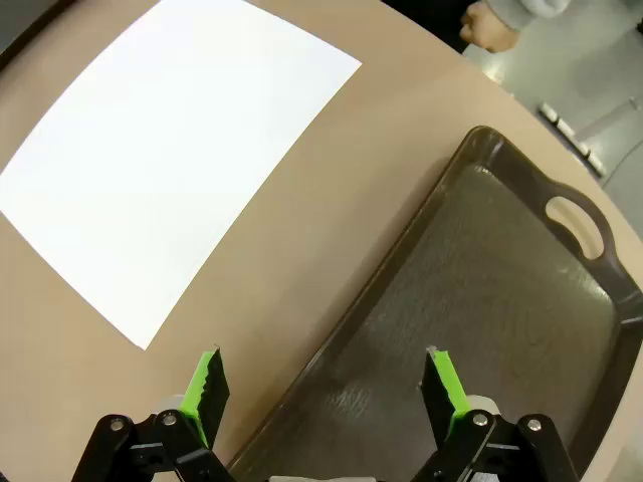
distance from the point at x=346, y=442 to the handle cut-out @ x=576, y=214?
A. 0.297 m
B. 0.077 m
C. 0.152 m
A
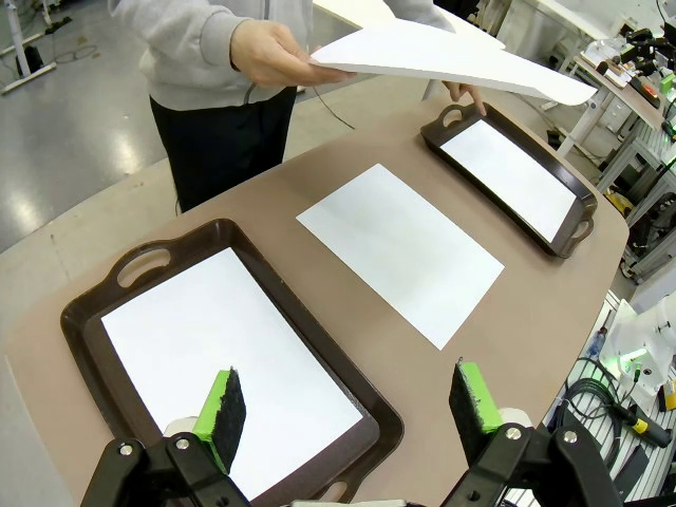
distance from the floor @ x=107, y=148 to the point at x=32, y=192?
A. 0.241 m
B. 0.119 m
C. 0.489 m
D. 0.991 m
C
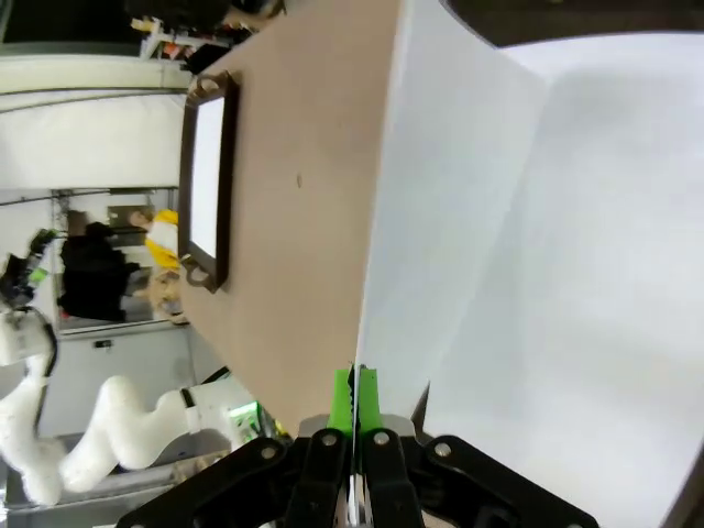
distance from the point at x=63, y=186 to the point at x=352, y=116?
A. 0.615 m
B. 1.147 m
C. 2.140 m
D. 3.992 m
D
